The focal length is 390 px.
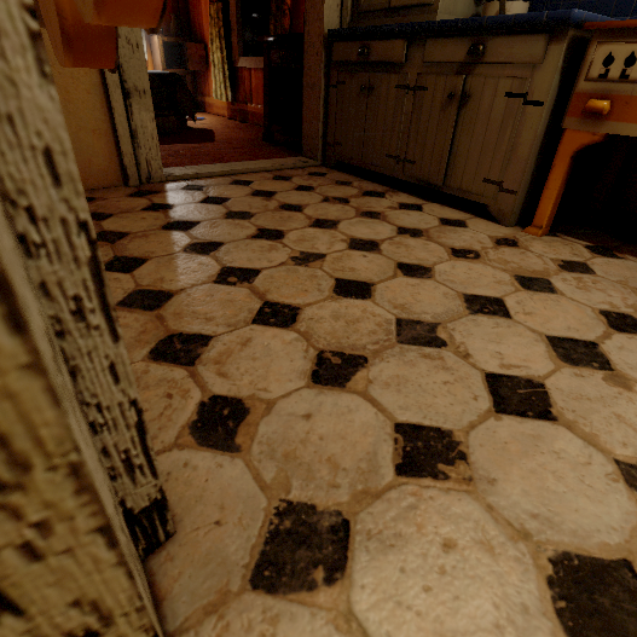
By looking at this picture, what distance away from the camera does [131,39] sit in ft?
6.08

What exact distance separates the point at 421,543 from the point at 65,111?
230 centimetres

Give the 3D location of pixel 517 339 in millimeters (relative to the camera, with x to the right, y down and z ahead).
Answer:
(531, 53, 1036)

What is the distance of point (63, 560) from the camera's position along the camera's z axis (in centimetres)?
27

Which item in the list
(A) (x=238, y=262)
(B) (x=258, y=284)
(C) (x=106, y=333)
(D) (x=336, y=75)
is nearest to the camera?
(C) (x=106, y=333)

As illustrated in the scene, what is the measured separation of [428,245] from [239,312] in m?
0.87

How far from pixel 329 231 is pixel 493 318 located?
0.81 metres

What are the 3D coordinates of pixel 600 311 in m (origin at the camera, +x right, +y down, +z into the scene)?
(0.86, -0.02, 1.18)

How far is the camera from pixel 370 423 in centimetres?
77

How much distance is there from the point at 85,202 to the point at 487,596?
656 millimetres

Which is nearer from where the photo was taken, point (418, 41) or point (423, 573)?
point (423, 573)

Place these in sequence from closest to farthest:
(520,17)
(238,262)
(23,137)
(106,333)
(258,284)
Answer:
1. (23,137)
2. (106,333)
3. (258,284)
4. (238,262)
5. (520,17)

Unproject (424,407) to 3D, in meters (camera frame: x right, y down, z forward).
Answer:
(0.22, 0.18, 0.81)

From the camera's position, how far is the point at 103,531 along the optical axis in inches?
11.1

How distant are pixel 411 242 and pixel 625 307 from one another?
74 centimetres

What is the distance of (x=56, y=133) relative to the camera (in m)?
0.28

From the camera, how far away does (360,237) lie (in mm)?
1619

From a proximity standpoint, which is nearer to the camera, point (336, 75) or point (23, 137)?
point (23, 137)

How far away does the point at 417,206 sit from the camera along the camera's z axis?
2043mm

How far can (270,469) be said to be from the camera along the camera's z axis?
670mm

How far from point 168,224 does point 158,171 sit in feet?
2.48

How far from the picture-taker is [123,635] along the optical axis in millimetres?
357

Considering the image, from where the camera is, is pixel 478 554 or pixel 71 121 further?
pixel 71 121
